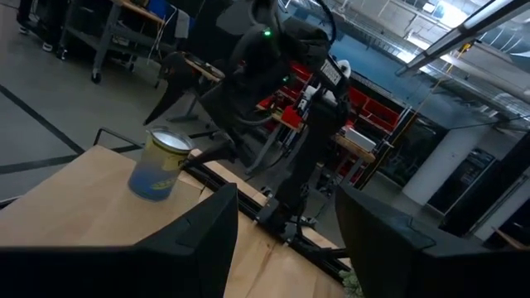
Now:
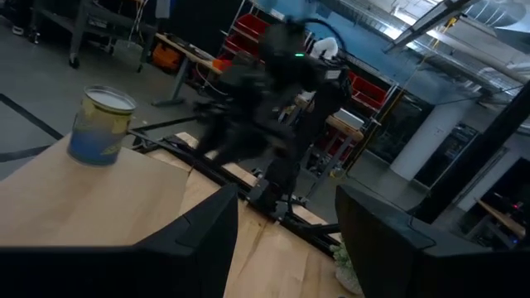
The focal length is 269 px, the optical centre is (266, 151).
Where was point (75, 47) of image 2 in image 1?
[98, 63]
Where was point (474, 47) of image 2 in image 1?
[489, 73]
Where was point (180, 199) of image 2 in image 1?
hidden
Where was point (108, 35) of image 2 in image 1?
[130, 52]
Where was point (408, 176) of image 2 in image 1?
[421, 201]
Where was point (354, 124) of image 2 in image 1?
[366, 146]
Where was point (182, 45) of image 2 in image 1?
[198, 64]
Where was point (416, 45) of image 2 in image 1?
[429, 69]
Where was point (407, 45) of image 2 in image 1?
[421, 69]
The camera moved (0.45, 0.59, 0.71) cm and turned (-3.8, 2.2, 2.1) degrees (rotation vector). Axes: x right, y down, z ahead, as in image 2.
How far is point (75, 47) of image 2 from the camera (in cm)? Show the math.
Match in image 1: (98, 63)
Lens distortion: small
Without the rotation = (98, 63) rotated by (3.8, -2.2, -2.1) degrees = (75, 47)
Disparity in x = 75 - 75 = 0 px, too small to triangulate
Depth by eye ≈ 323.9 cm
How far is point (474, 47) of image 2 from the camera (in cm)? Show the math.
Match in image 1: (489, 73)
Lens distortion: small
Without the rotation = (489, 73) rotated by (3.8, -2.2, -2.1) degrees = (474, 48)
Disparity in y = 48 - 47 = 1 px, too small to triangulate
Depth by eye ≈ 396.7 cm
